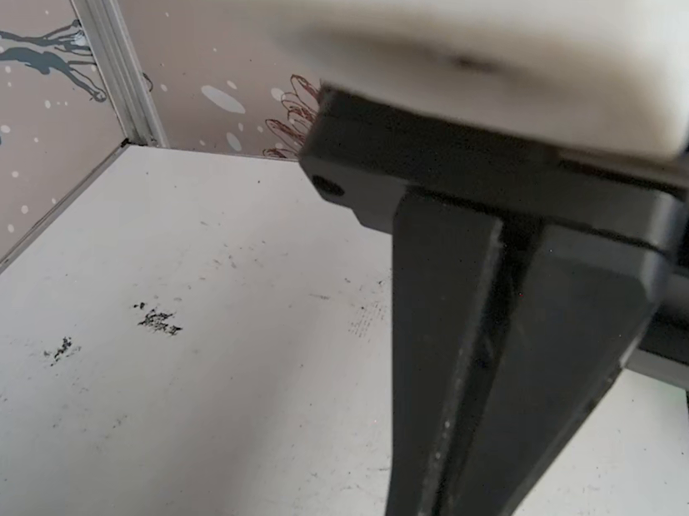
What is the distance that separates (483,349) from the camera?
0.101 meters

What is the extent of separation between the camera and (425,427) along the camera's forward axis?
99 mm

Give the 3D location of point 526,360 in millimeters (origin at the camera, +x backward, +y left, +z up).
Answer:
(-92, -31, -16)

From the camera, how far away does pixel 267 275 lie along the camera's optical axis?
608 millimetres

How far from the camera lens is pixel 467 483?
95 mm

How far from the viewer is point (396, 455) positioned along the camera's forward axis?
0.331 ft

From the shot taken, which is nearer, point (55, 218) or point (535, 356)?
point (535, 356)

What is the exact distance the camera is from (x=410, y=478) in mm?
99

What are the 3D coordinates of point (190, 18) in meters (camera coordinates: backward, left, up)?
(-0.757, 0.196, 0.285)

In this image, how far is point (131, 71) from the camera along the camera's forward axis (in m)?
0.833

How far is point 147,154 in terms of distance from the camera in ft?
2.683

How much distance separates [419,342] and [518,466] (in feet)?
0.085

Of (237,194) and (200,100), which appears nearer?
(237,194)

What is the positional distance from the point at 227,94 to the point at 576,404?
2.589 ft

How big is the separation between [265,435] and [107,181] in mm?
459

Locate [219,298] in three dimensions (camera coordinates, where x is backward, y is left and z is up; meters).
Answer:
(-0.590, 0.127, -0.041)

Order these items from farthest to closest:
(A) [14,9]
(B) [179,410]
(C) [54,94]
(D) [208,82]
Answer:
(D) [208,82] > (C) [54,94] > (A) [14,9] > (B) [179,410]

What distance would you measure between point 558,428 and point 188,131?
86.1 cm

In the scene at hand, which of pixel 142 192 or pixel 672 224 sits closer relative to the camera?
pixel 672 224

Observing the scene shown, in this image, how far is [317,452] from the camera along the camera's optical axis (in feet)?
1.466

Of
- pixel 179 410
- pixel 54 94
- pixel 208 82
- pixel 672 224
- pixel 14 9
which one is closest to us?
pixel 672 224

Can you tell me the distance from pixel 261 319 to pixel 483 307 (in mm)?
480

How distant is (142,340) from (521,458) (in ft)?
1.704
